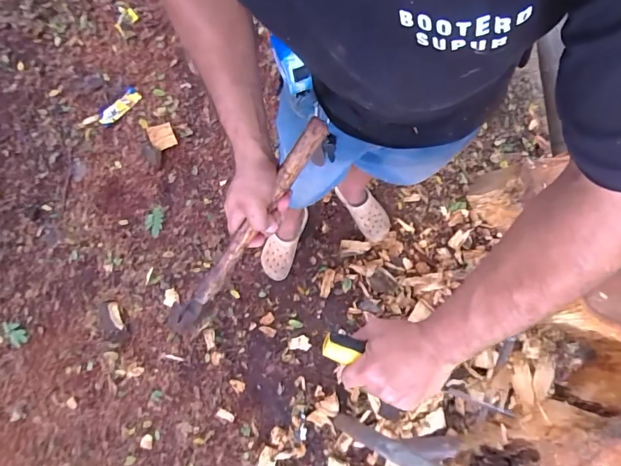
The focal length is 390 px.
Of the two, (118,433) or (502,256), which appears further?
(118,433)

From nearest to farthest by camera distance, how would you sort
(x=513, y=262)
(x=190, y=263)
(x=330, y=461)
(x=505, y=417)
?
(x=513, y=262), (x=505, y=417), (x=330, y=461), (x=190, y=263)

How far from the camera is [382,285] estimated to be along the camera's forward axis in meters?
1.350

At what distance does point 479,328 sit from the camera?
14.67 inches

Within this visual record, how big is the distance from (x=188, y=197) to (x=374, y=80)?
119.1 centimetres

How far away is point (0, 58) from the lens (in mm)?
1557

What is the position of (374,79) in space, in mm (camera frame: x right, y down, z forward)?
(64, -152, 376)

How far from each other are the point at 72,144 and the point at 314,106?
128.7 centimetres

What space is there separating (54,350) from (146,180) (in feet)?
2.128

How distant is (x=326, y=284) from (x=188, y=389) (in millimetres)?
582

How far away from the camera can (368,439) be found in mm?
1046

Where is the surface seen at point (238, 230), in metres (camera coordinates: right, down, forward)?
(-0.092, -0.003, 0.511)

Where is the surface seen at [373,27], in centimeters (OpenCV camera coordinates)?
(4.8, -15.5, 28.5)

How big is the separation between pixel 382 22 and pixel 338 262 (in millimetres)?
1145

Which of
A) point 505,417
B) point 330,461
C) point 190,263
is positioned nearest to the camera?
point 505,417

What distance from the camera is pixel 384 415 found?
1271mm

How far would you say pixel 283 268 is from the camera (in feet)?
4.490

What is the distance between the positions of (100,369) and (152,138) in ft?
2.740

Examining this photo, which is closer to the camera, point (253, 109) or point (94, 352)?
point (253, 109)

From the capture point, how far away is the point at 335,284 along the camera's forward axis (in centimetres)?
138.0

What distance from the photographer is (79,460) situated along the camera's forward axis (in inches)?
52.23

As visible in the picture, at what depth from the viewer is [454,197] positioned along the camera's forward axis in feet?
4.626

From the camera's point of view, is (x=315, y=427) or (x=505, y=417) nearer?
(x=505, y=417)
